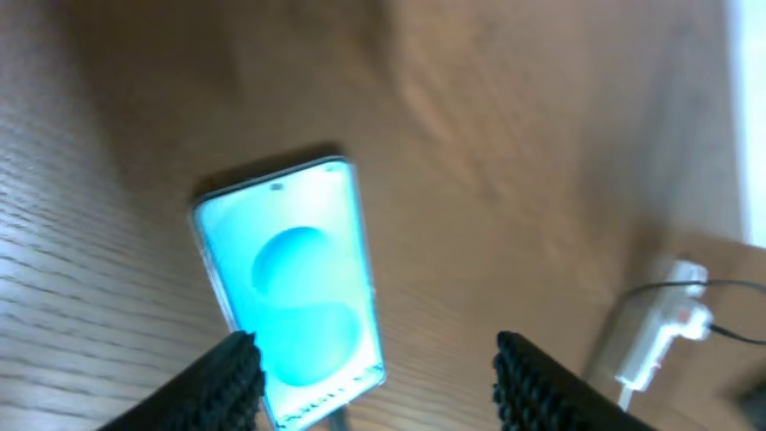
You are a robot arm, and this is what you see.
What left-right shift would put the TCP in line with the phone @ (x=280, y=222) (inches)? Round it.
Answer: 2 inches left
How far must the end effector move forward until its tips are level with the phone (inches)? Round it.
Answer: 3 inches
